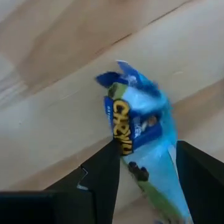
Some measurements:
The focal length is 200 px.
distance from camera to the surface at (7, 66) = 11.0 cm
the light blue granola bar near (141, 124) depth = 10.5 cm
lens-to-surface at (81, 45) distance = 10.5 cm
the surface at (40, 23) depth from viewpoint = 10.1 cm
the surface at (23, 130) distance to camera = 12.6 cm
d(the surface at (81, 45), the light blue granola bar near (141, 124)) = 5.1 cm
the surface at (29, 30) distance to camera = 10.2 cm
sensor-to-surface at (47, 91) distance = 11.6 cm
